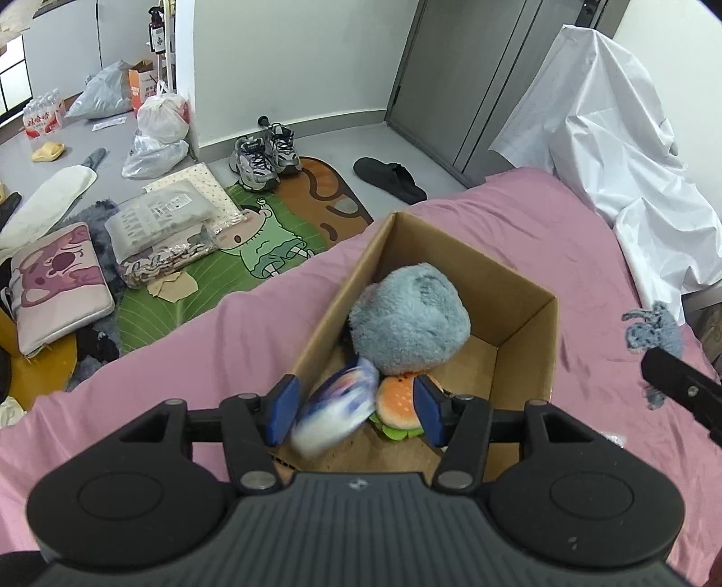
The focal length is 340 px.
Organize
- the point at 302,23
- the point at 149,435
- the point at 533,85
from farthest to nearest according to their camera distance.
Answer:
the point at 302,23 > the point at 533,85 > the point at 149,435

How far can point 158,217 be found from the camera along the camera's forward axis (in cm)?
79.6

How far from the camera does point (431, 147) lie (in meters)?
1.358

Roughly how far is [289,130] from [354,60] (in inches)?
17.22

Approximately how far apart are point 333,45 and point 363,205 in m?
0.658

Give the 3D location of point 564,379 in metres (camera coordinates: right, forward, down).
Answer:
(0.220, 0.302, 0.083)

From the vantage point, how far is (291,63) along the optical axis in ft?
3.177

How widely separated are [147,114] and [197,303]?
68.8cm

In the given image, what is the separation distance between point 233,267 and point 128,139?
0.921 meters

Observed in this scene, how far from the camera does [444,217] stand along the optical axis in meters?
0.405

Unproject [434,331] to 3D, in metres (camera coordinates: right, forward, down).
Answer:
(0.052, 0.223, 0.020)

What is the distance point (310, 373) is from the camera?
0.658 ft

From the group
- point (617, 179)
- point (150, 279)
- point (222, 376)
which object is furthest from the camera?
point (150, 279)

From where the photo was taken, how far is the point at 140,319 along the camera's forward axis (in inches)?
27.35

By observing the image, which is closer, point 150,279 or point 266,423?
point 266,423

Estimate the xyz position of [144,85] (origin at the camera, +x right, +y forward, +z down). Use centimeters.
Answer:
(-92.8, 101.8, -94.4)

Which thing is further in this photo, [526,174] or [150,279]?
[150,279]

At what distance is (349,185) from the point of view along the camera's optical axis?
1130 mm

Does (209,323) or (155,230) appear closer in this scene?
(209,323)

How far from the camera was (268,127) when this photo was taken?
1.088 m

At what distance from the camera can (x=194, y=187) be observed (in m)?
0.930

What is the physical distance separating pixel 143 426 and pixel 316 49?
1.312m

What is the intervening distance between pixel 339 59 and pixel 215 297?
101.0cm
